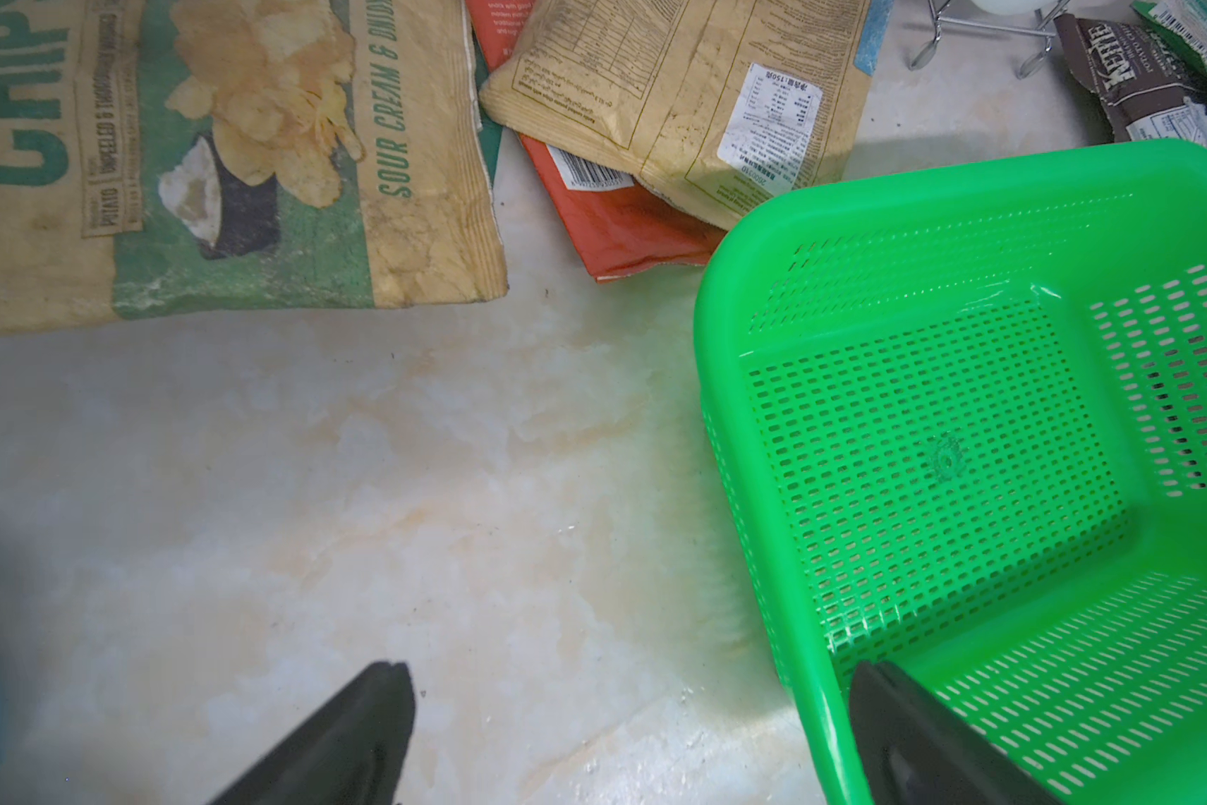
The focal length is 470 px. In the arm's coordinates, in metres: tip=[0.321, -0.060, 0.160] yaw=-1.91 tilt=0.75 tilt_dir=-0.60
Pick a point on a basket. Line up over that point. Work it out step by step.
Basket: at (989, 344)
Where the gripper would land: (548, 589)
Error right in the picture ~ 0.294 m
Error up in the picture ~ 0.140 m
Picture right, in the arm's axes = (cos(yaw), sin(yaw)) = (cos(-1.91), sin(-1.91)) = (-0.333, -0.943)
Picture up, in the arm's axes = (-sin(yaw), cos(yaw)) = (0.943, -0.333)
Move = error right * picture right + error up * picture up = 0.294 * (-0.333, -0.943) + 0.140 * (0.943, -0.333) = (0.034, -0.324) m
Goal = tip + move = (0.321, -0.060) + (0.034, -0.324) = (0.355, -0.384) m
Distance to move = sqrt(0.034**2 + (-0.324)**2) = 0.326 m
Lined up to begin with (within 0.02 m)? 0.326 >= 0.02, so no
